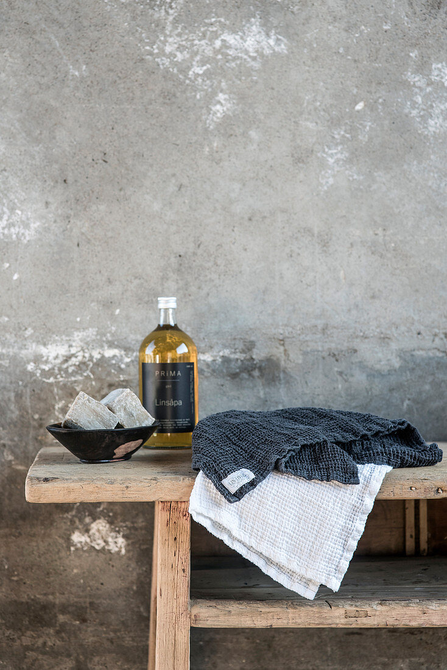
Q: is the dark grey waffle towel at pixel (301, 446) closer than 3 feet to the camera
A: No
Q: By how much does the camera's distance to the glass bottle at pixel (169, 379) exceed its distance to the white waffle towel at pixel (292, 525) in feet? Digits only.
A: 0.8
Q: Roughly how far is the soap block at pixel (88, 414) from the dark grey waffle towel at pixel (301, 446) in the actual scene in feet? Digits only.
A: 1.2
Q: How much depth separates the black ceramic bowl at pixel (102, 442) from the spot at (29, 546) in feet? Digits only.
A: 1.1
